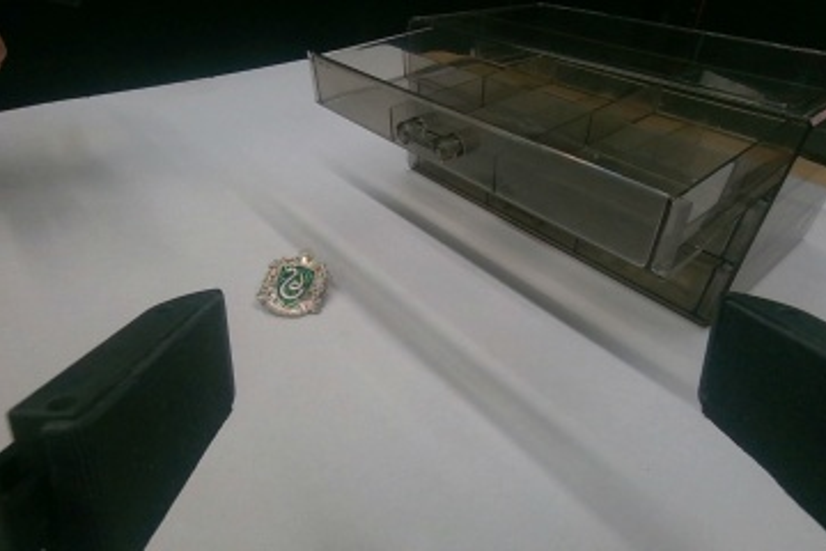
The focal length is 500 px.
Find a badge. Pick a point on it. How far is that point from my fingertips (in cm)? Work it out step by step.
Where the fingertips would meet: at (449, 304), depth ≈ 11.2 cm
Badge: at (294, 283), depth ≈ 25.5 cm
Forward = object depth - fingertip depth = 25.5 - 11.2 = 14.3 cm
Right of the fingertips ≈ -6.8 cm
Down from the fingertips ≈ -0.2 cm
Distance = √(forward² + right² + down²) = √(14.3² + (-6.8)² + (-0.2)²) = 15.8 cm
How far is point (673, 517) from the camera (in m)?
0.172
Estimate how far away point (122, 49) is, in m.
0.578
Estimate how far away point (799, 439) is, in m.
0.067
